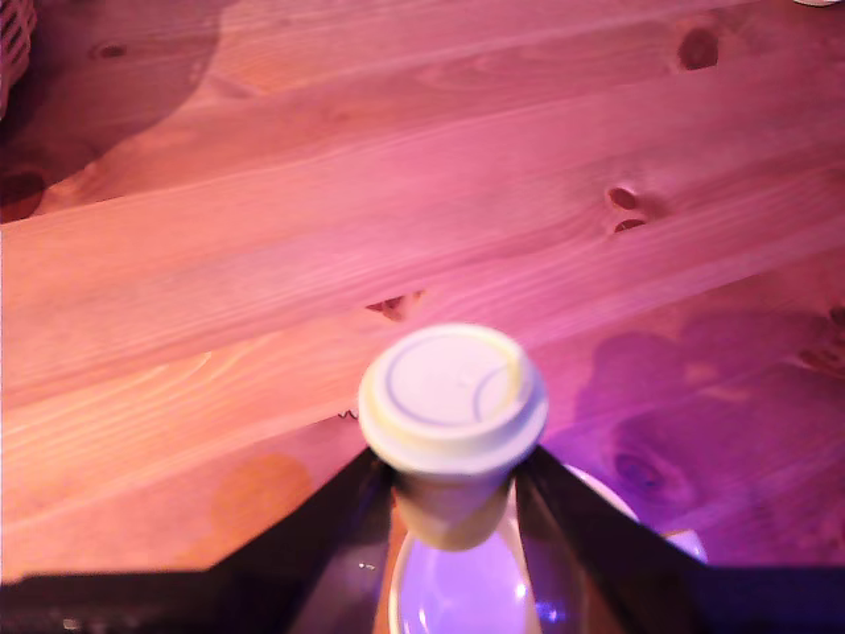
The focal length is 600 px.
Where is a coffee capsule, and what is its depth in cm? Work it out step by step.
Position in the image: (453, 423)
Endpoints: (389, 464), (546, 391)
Span in the image = √((546 − 389)² + (464 − 391)²) = 173 px
True span ≈ 3.0 cm
Distance from the camera = focal length × true span / span in the image = 600 × 3.0 / 173 = 10.4 cm
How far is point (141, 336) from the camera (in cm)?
26.7
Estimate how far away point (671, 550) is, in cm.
8.3
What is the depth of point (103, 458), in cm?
24.4
